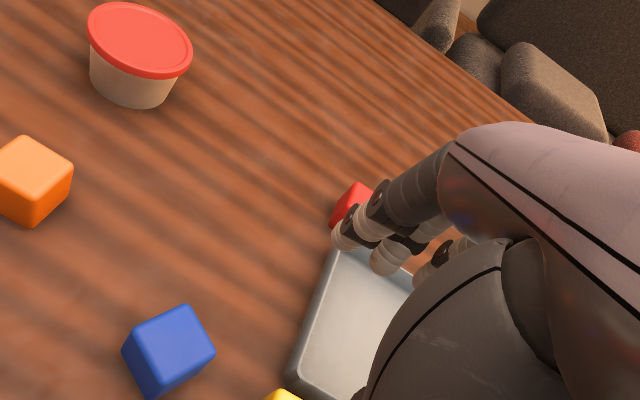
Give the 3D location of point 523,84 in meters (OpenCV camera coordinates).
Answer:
(0.825, -0.468, 1.908)

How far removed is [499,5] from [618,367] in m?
2.574

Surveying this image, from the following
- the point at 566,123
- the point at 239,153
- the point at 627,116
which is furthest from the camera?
the point at 627,116

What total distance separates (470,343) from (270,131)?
48.8 cm

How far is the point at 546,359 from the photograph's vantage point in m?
0.070

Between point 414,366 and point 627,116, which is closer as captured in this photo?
point 414,366

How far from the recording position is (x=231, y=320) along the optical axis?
38.5 cm

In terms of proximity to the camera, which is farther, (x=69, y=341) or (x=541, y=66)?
(x=541, y=66)

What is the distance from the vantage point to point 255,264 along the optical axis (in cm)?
42.8

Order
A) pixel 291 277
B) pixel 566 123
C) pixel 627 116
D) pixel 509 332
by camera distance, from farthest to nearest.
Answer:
pixel 627 116, pixel 566 123, pixel 291 277, pixel 509 332

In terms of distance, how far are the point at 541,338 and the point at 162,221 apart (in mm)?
377

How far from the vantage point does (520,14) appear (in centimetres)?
226.9

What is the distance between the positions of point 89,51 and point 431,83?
56.1 cm

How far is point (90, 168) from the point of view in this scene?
0.401m

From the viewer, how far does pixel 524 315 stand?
0.070 m

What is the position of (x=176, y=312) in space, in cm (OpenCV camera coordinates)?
(-9.8, 7.7, 32.0)

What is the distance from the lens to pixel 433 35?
1812 mm

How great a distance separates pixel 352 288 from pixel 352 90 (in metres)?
0.331

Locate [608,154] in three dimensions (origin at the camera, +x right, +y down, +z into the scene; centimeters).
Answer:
(4.8, -0.8, 7.8)

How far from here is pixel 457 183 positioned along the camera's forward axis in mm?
106

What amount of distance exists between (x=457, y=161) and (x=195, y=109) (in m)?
0.434

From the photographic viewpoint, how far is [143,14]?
45.8 centimetres

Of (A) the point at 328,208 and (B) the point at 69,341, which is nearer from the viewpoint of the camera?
(B) the point at 69,341
